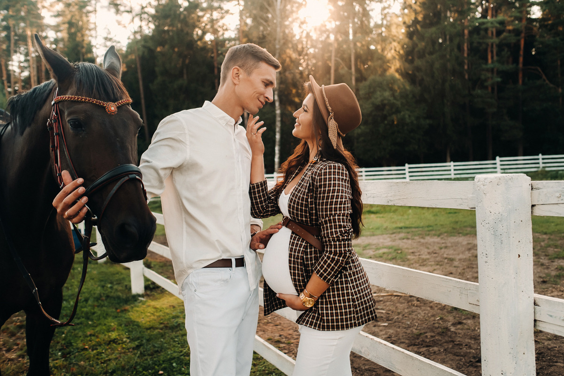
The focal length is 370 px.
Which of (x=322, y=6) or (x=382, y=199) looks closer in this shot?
(x=382, y=199)

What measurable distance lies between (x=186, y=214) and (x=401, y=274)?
1.23 metres

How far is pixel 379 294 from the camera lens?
4676mm

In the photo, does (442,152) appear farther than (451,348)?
Yes

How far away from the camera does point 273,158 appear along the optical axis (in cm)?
2492

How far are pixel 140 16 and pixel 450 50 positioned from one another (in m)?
22.4

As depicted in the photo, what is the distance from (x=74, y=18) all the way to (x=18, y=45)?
4.18 meters

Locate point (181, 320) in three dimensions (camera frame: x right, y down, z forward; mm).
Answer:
(-1158, 1527, 4273)

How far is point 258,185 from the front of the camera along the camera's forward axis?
2135 mm

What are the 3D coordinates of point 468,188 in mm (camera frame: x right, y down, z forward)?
(879, 3, 1743)

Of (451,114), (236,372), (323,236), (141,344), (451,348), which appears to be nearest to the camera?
(323,236)

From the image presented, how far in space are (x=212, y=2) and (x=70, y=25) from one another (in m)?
10.8

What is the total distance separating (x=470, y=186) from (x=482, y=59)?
31.5m

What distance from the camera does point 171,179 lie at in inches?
74.8

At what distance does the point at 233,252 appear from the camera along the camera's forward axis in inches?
72.7

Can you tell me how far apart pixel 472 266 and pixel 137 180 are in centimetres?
497

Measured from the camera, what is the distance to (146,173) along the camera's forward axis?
1678mm

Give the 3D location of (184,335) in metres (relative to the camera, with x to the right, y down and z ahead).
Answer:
(-1.05, 1.59, 3.98)

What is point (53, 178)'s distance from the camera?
2047mm

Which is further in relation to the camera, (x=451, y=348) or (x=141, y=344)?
(x=141, y=344)

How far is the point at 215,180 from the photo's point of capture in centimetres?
184

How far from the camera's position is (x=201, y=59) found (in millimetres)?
27141

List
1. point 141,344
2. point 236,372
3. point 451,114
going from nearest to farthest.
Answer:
point 236,372 < point 141,344 < point 451,114
